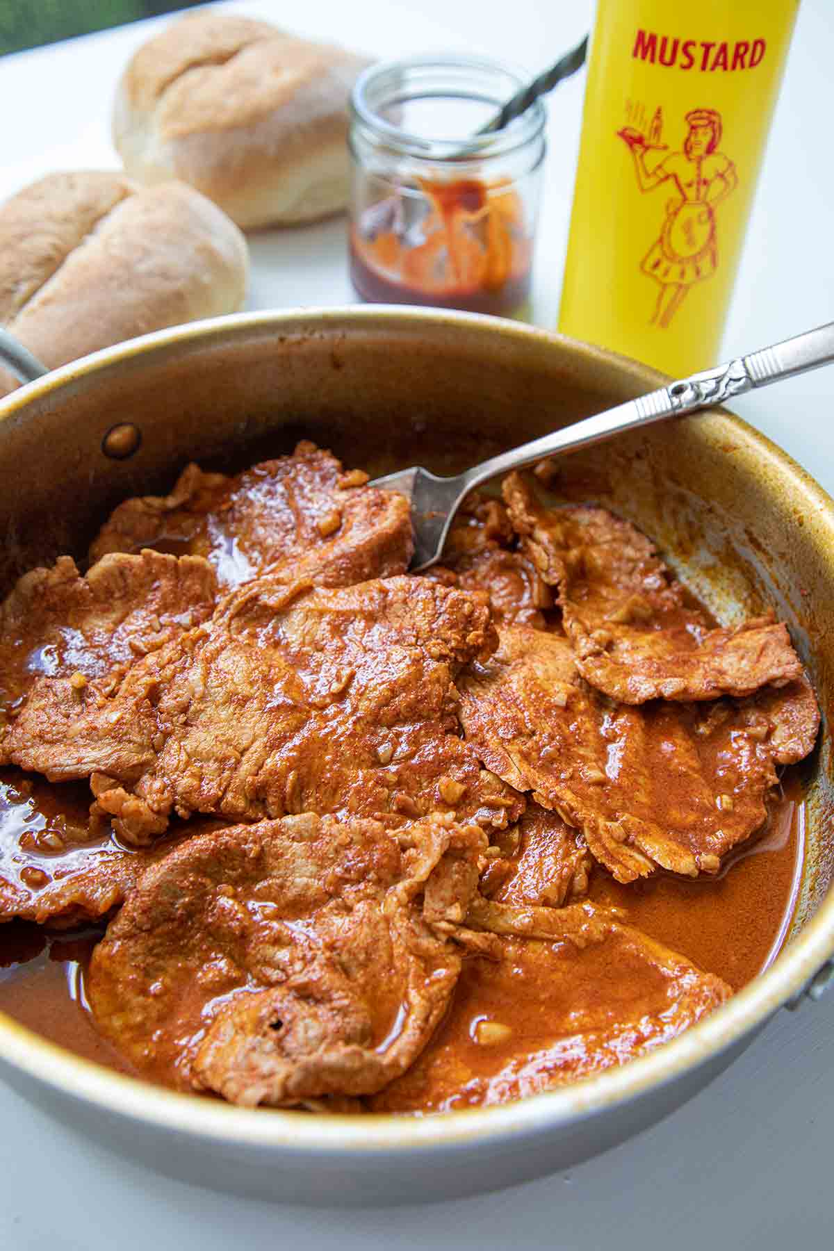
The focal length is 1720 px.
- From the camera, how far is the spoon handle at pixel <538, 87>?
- 0.640 meters.
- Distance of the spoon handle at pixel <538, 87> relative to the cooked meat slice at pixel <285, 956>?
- 0.345 meters.
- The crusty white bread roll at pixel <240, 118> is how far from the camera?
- 0.684 meters.
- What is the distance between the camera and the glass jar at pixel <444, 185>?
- 0.639 meters.
